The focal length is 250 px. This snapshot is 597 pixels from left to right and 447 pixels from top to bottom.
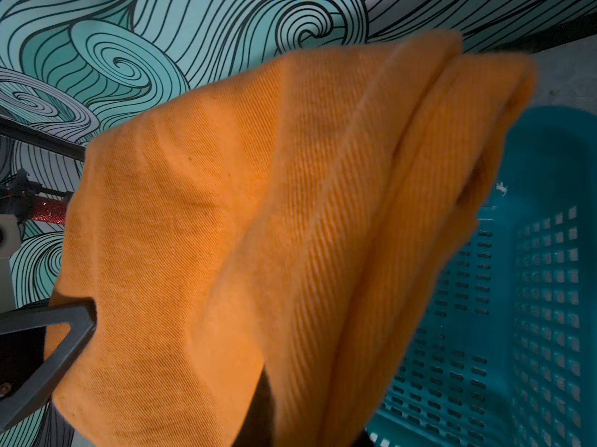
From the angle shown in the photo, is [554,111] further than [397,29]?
No

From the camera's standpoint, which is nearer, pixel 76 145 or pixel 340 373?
pixel 340 373

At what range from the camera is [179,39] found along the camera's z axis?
12.47 inches

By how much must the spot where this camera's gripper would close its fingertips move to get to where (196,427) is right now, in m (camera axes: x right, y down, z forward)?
(-0.058, 0.062, 0.051)

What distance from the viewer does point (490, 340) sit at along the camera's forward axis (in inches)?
8.20

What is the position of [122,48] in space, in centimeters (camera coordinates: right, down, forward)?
(-24.4, -22.6, 33.9)

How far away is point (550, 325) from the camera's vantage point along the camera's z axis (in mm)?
156

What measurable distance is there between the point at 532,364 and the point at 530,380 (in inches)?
0.41

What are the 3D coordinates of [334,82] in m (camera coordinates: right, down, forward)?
(0.014, -0.052, 0.099)

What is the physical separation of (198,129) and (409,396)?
0.873 ft

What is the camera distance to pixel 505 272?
0.692ft

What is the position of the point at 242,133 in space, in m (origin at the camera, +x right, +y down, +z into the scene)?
(-0.030, -0.044, 0.131)

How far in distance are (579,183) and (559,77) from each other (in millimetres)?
143

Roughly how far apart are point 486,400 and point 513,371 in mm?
31

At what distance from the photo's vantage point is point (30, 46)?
34.8 cm

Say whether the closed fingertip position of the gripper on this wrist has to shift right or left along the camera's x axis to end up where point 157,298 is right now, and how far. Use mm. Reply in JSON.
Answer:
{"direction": "left", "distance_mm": 87}

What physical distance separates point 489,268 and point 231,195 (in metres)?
0.219

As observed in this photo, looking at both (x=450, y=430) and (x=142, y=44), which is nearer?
(x=450, y=430)

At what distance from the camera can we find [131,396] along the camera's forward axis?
0.489ft

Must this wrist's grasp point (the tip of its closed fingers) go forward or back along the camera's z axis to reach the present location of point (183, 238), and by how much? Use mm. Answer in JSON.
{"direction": "forward", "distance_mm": 59}

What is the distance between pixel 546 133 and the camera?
0.481ft

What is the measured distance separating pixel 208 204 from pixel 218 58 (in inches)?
11.04

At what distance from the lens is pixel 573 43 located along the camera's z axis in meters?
0.217

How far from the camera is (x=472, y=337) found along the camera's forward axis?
215mm

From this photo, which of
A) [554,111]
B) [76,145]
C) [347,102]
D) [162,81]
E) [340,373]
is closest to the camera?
[340,373]

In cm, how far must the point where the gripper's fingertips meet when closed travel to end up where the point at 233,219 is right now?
8.0

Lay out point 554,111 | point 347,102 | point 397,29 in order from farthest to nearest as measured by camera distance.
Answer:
point 397,29, point 554,111, point 347,102
